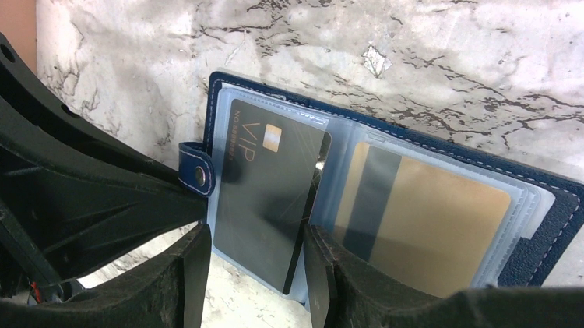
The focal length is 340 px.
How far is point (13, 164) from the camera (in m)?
0.129
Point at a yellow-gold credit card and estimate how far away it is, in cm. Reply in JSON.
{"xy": [418, 220], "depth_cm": 12.7}
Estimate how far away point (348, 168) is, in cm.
13.9
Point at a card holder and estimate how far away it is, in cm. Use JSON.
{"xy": [459, 218], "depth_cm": 11.9}
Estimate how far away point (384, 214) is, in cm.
13.4
